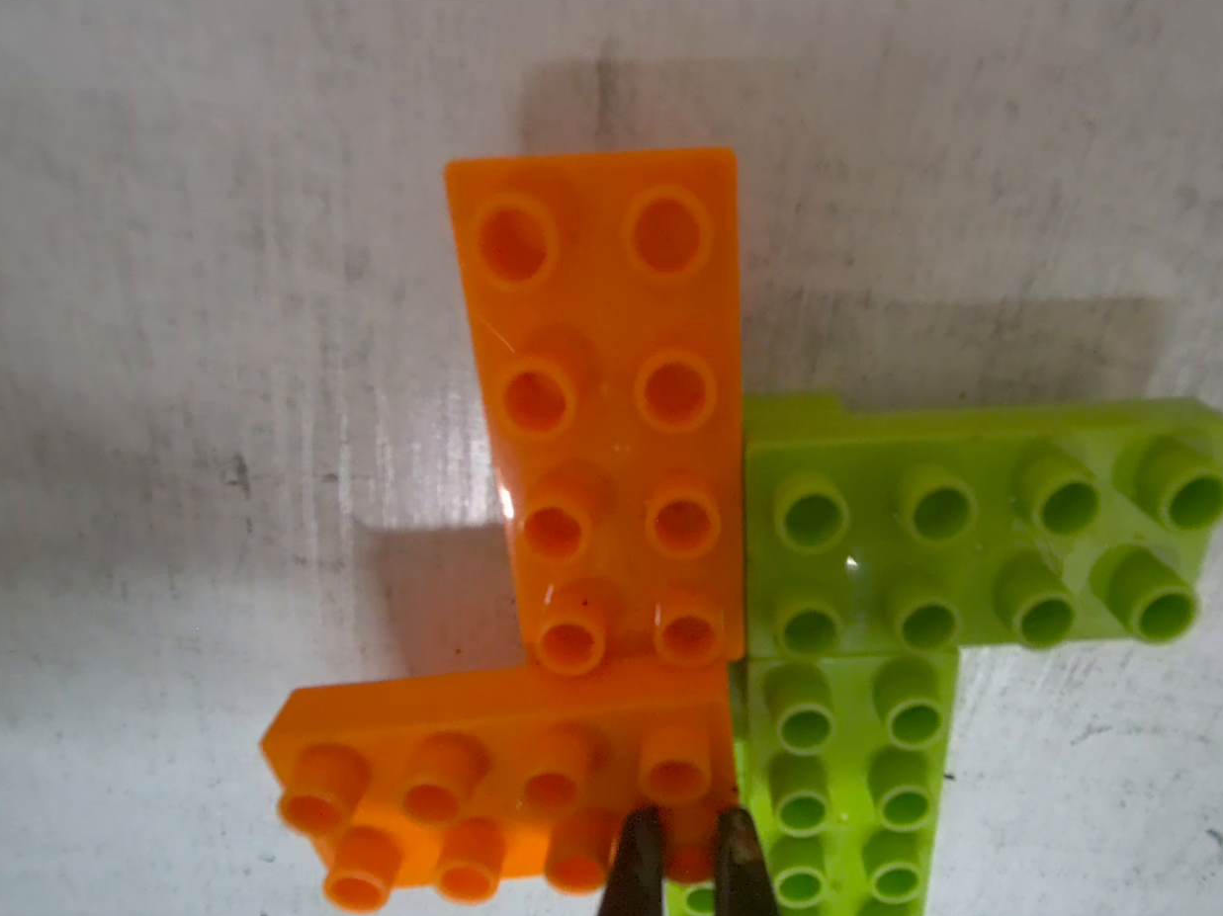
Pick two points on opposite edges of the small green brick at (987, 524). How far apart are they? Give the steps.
Real size ≈ 6.2 cm
Edges: (746, 527), (1216, 522)
Size in the image = √((1216 − 746)² + (527 − 522)²) = 470 px
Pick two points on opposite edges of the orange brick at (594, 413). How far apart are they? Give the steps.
Real size ≈ 3.1 cm
Edges: (487, 419), (740, 407)
Size in the image = √((740 − 487)² + (419 − 407)²) = 253 px
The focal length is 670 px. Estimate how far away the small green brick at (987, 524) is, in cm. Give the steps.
Depth = focal length × real size / size in the image = 670 × 6.2 / 470 = 8.8 cm
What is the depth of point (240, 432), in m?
0.10
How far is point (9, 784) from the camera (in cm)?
12.7
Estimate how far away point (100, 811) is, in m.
0.13
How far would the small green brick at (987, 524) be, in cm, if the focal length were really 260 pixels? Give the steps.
Depth = focal length × real size / size in the image = 260 × 6.2 / 470 = 3.4 cm
